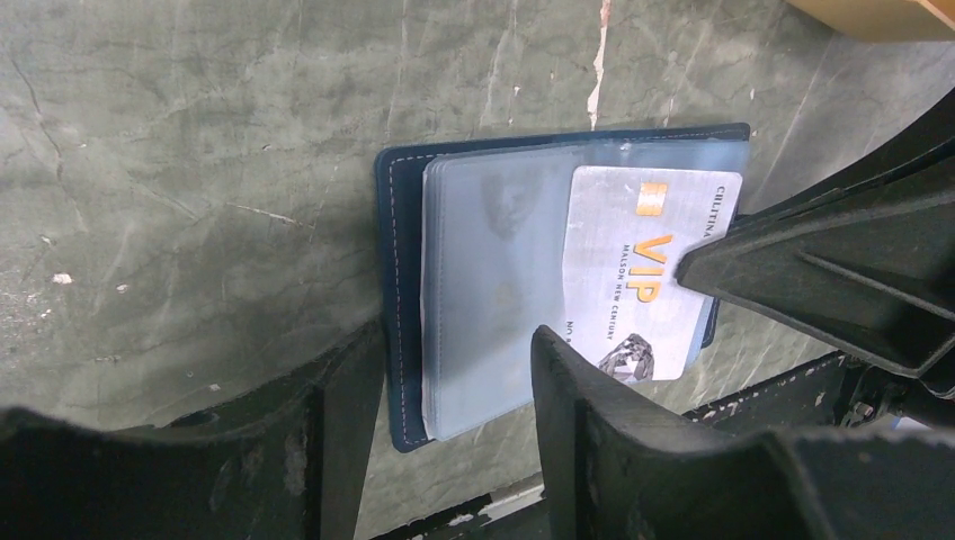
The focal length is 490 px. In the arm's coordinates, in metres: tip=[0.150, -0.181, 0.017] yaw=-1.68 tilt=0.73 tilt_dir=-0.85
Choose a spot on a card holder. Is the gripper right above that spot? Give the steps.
Card holder: pixel (402, 162)
Where the gripper would land: (452, 327)
Error right in the image ≈ -0.010 m
Error up in the image ≈ 0.049 m
Image right, in the arm's axes = (cos(yaw), sin(yaw)) = (cos(-1.68), sin(-1.68)) = (-0.109, -0.994)
Image up, in the arm's axes = (-sin(yaw), cos(yaw)) = (0.994, -0.109)
Move = error right * image right + error up * image up = -0.010 * (-0.109, -0.994) + 0.049 * (0.994, -0.109) = (0.050, 0.005) m
Target = tip + move = (0.150, -0.181) + (0.050, 0.005) = (0.200, -0.176) m
Length of the move = sqrt(0.050^2 + 0.005^2) = 0.050 m
Lined up (within 0.02 m)? 0.050 >= 0.02, so no
